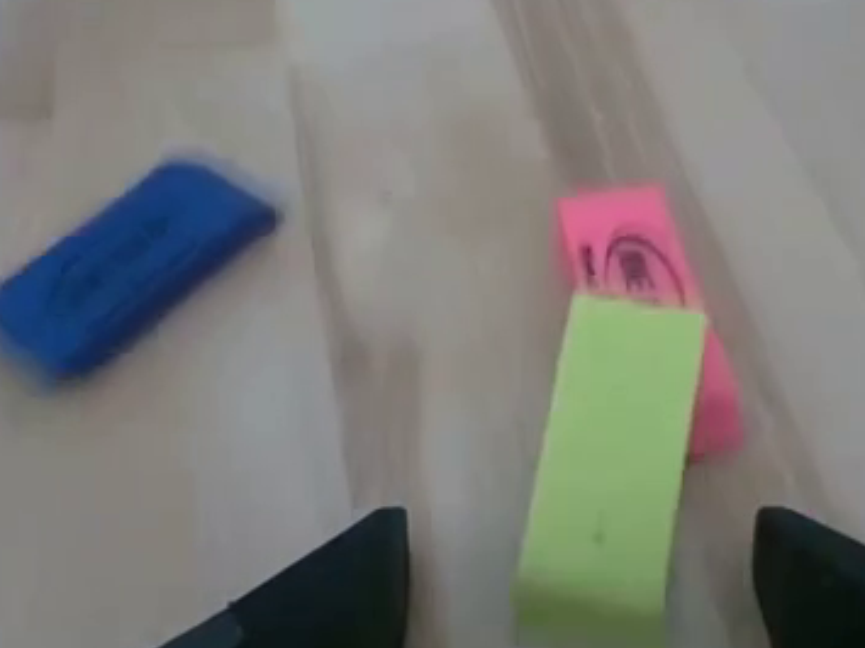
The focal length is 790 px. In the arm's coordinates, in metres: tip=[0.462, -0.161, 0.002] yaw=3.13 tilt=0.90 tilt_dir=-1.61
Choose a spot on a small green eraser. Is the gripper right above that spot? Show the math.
Small green eraser: pixel (593, 576)
Going straight down, the gripper lands at: (588, 546)
Offset right in the image ≈ 0.000 m
Offset up in the image ≈ -0.005 m
Image right, in the arm's axes = (cos(yaw), sin(yaw)) = (cos(3.13), sin(3.13)) = (-1.000, 0.012)
Image up, in the arm's axes = (-sin(yaw), cos(yaw)) = (-0.012, -1.000)
Move = offset right · image right + offset up · image up = 0.000 · (-1.000, 0.012) + (-0.005) · (-0.012, -1.000) = (0.000, 0.005) m
New position = tip + move = (0.462, -0.161) + (0.000, 0.005) = (0.462, -0.156) m
Length of the move = √(0.000² + 0.005²) = 0.005 m
Lined up (within 0.02 m)? 0.005 < 0.02, so yes
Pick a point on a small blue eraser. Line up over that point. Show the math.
Small blue eraser: pixel (67, 313)
Going straight down, the gripper lands at: (588, 546)
Offset right in the image ≈ -0.082 m
Offset up in the image ≈ 0.038 m
Image right, in the arm's axes = (cos(yaw), sin(yaw)) = (cos(3.13), sin(3.13)) = (-1.000, 0.012)
Image up, in the arm's axes = (-sin(yaw), cos(yaw)) = (-0.012, -1.000)
Move = offset right · image right + offset up · image up = -0.082 · (-1.000, 0.012) + 0.038 · (-0.012, -1.000) = (0.082, -0.039) m
New position = tip + move = (0.462, -0.161) + (0.082, -0.039) = (0.544, -0.200) m
Length of the move = √(0.082² + (-0.039)²) = 0.091 m
Already lined up (within 0.02 m)? 0.091 ≥ 0.02, so no
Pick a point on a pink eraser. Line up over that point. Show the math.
Pink eraser: pixel (624, 259)
Going straight down, the gripper lands at: (588, 546)
Offset right in the image ≈ 0.007 m
Offset up in the image ≈ 0.049 m
Image right, in the arm's axes = (cos(yaw), sin(yaw)) = (cos(3.13), sin(3.13)) = (-1.000, 0.012)
Image up, in the arm's axes = (-sin(yaw), cos(yaw)) = (-0.012, -1.000)
Move = offset right · image right + offset up · image up = 0.007 · (-1.000, 0.012) + 0.049 · (-0.012, -1.000) = (-0.008, -0.049) m
New position = tip + move = (0.462, -0.161) + (-0.008, -0.049) = (0.454, -0.210) m
Length of the move = √((-0.008)² + (-0.049)²) = 0.050 m
Already lined up (within 0.02 m)? 0.050 ≥ 0.02, so no
